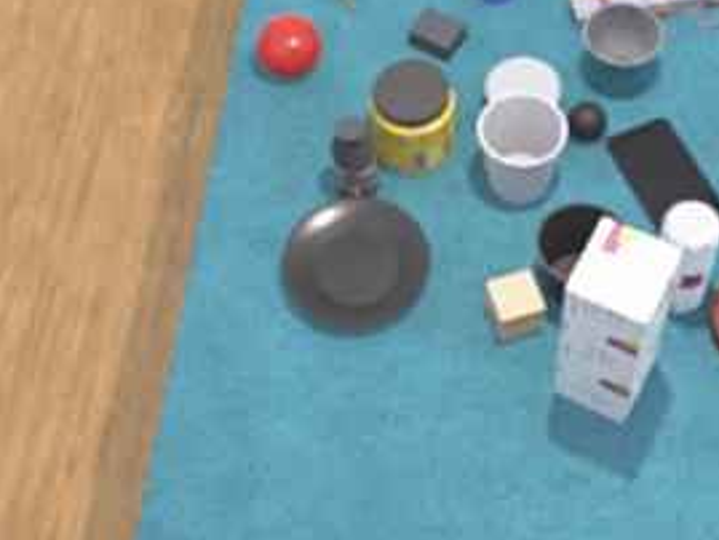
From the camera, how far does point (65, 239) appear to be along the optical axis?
2220mm

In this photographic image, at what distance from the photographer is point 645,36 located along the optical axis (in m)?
1.481

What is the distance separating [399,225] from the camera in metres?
1.433

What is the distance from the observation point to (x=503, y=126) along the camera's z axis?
1.436 metres

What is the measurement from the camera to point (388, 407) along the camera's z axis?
1.353m

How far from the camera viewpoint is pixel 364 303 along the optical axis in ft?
4.605

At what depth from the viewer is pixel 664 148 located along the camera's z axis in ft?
4.793

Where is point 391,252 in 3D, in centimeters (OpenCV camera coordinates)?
(3.3, -1.8, 142.9)

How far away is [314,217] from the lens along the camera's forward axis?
4.727ft

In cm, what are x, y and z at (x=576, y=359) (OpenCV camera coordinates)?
(19.6, 8.1, 126.5)
